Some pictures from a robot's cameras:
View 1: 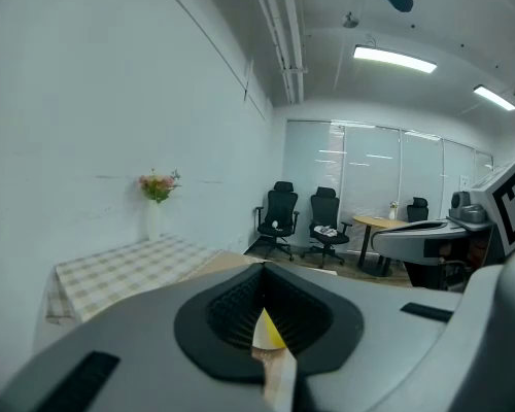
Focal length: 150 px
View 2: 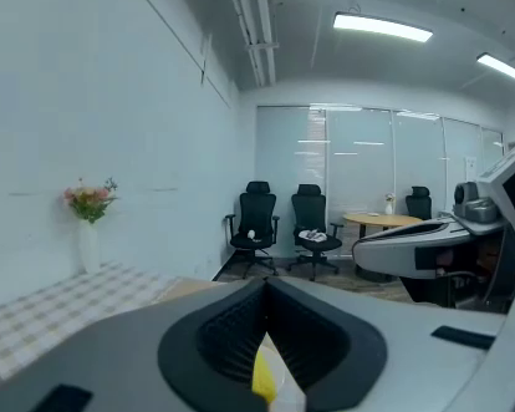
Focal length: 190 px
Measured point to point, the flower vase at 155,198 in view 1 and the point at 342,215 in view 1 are 9 feet apart.
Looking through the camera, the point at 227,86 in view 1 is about 4 feet away.
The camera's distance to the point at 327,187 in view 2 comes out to 9 feet.
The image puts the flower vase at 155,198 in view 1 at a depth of 2 feet.
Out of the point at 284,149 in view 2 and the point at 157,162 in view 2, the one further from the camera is the point at 284,149 in view 2.
